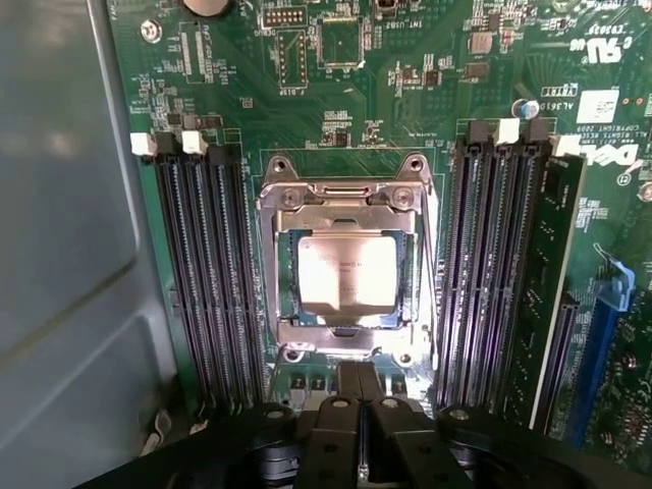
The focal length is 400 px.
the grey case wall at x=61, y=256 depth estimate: 0.13 metres.
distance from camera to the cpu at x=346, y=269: 0.18 metres.
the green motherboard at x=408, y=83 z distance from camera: 0.15 metres.
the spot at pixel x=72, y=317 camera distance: 0.14 metres.
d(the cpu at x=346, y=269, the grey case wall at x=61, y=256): 0.11 metres.
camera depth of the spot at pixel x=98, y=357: 0.15 metres.
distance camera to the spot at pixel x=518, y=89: 0.15 metres.
